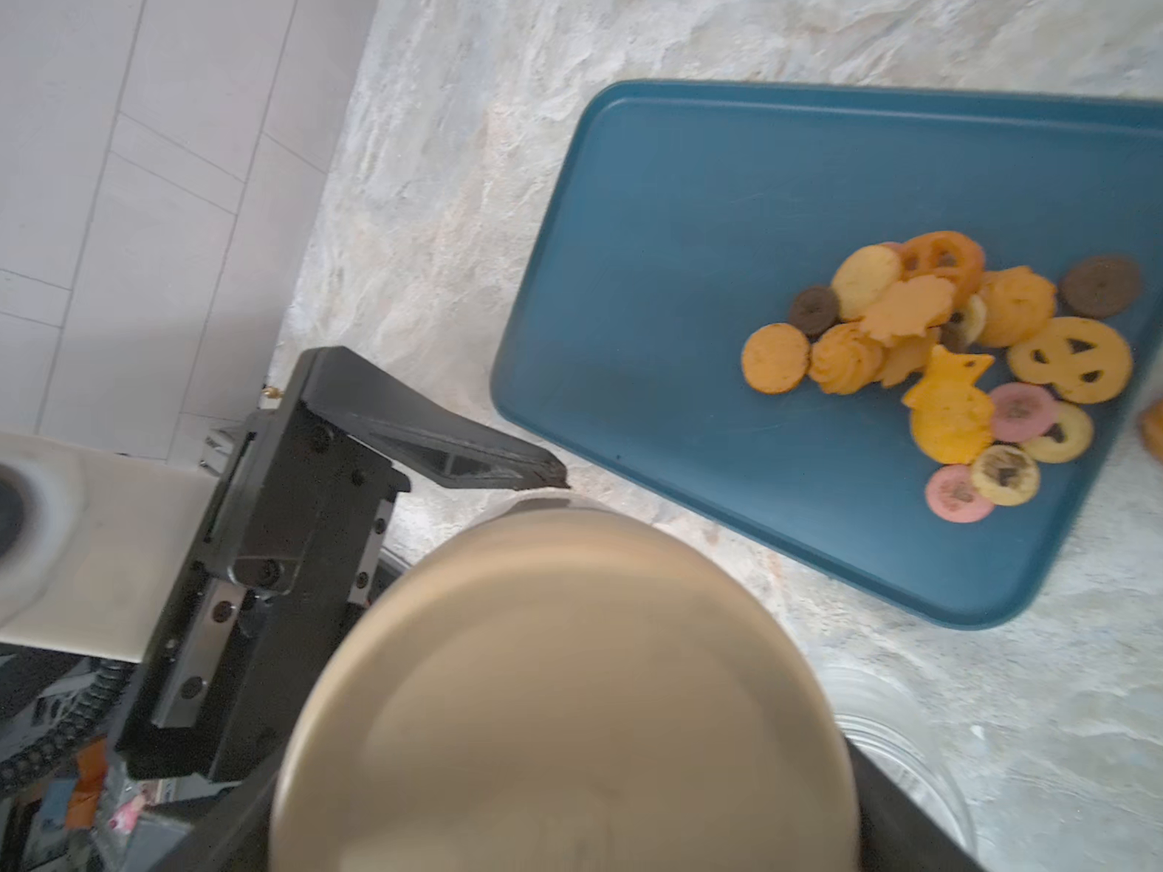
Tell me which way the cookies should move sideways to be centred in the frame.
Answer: Left
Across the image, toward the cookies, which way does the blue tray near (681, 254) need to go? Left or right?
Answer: Right
